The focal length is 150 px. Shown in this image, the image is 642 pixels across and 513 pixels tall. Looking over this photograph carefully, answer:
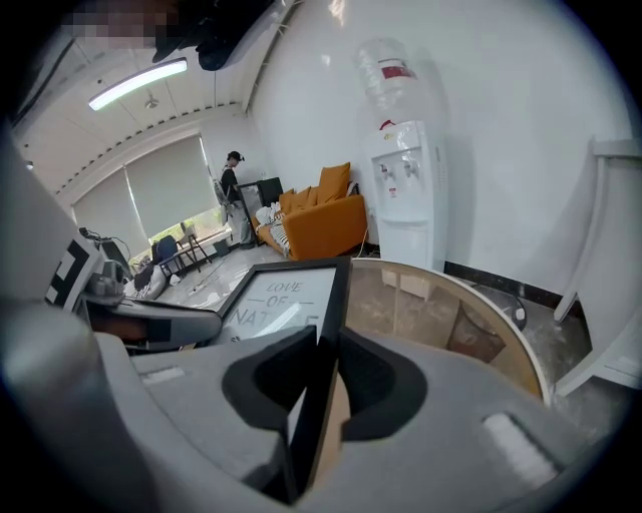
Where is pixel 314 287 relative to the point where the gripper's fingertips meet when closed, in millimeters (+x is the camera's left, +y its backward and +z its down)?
(3, -34, -21)

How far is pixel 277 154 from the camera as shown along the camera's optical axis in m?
2.12

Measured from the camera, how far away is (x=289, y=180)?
7.102 ft

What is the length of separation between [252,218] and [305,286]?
8.206 feet

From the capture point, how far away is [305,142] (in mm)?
1463

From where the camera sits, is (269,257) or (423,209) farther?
(269,257)

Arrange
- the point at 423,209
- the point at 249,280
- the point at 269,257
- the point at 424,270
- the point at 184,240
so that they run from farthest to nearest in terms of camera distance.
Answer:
the point at 184,240, the point at 269,257, the point at 423,209, the point at 424,270, the point at 249,280

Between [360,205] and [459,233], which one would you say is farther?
[360,205]

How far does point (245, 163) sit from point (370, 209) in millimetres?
2774

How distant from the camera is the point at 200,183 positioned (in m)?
2.36

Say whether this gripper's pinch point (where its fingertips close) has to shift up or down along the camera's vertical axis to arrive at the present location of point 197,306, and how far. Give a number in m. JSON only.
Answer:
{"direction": "down", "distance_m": 0.498}

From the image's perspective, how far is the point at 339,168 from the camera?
1142 mm

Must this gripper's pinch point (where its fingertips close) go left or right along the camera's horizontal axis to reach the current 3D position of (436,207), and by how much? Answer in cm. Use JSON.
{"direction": "right", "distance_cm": 48.4}

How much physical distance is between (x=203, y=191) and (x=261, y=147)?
1.47 metres

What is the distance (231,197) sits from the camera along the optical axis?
2.31 m

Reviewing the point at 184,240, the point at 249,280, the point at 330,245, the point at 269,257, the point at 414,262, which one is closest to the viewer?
the point at 249,280

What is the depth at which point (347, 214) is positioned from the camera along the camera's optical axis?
1.14 metres

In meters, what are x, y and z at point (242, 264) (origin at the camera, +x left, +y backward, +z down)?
(1.172, -1.997, 0.150)

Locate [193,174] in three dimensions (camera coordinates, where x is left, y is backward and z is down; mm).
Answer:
(2604, -2233, -1562)

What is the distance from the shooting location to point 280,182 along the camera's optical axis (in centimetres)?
248.4

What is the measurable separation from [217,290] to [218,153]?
2.63 meters

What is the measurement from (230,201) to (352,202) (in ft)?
7.41

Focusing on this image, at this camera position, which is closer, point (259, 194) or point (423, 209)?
point (423, 209)

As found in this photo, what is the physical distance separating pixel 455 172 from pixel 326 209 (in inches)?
32.17

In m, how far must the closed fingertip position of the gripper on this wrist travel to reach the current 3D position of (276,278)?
0.08

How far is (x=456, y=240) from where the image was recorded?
2.375 feet

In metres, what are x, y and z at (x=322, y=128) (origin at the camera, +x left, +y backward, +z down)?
(0.020, -1.174, -1.164)
